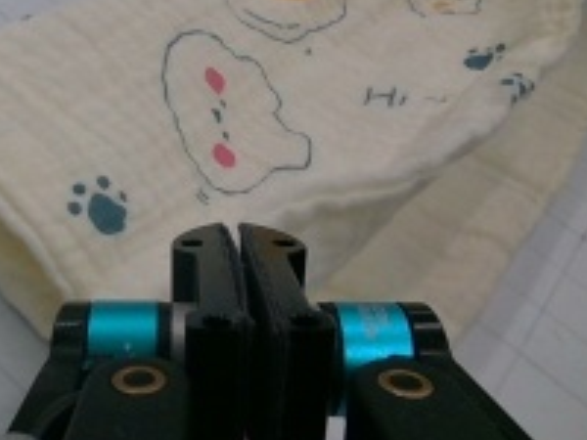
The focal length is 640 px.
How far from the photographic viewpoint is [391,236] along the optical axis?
0.194 meters

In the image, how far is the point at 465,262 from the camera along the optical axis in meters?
0.198

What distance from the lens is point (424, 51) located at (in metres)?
0.253

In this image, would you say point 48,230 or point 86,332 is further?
point 48,230

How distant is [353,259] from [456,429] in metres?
0.117

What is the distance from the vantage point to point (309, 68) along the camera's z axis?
0.740 ft

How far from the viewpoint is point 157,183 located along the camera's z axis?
0.168 metres

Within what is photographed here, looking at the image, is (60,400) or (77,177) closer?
(60,400)

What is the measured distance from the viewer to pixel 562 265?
21.2cm

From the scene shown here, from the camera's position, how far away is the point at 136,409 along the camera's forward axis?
0.064 m

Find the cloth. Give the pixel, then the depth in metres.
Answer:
[253,74], 0.211 metres

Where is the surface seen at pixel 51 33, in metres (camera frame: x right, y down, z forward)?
(-0.068, -0.053, 0.173)

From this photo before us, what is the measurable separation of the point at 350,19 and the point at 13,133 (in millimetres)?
145

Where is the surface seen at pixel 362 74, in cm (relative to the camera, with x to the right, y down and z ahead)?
(2.3, -5.1, 23.5)

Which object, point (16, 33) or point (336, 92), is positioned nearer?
point (16, 33)

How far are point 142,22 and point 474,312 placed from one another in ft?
0.423

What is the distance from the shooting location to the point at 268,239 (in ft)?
0.350

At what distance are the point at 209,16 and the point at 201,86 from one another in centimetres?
3.1
